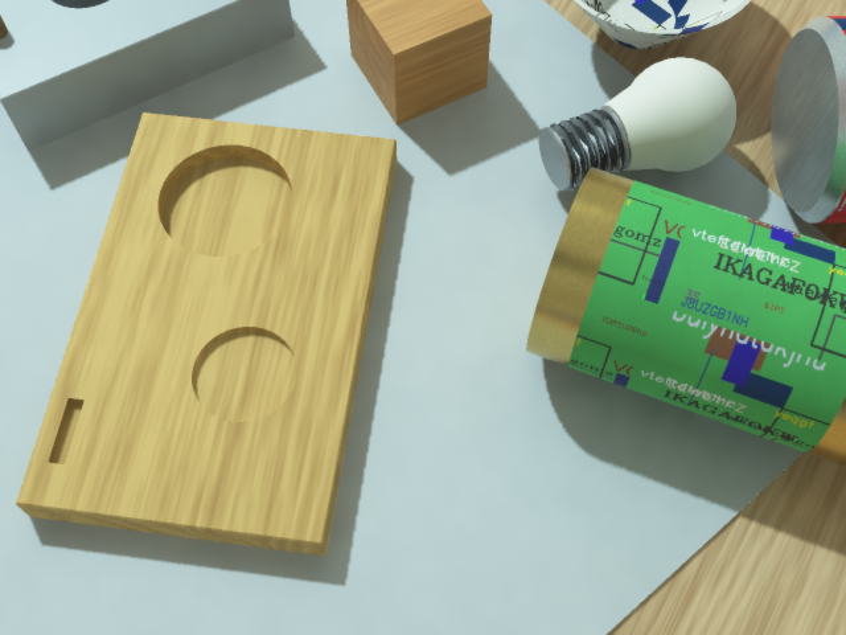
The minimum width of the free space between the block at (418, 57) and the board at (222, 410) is 0.017 m.
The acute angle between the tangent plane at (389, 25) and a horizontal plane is 0 deg.
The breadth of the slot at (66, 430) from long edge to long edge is 0.006 m.
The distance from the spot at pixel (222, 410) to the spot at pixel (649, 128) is 0.185 m.
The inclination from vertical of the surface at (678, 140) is 25 deg.
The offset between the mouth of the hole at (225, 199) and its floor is 0.008 m.
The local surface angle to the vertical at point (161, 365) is 90 deg.
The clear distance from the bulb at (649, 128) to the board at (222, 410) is 0.055 m.
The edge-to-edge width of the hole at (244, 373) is 0.036 m.
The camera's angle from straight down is 28 deg.
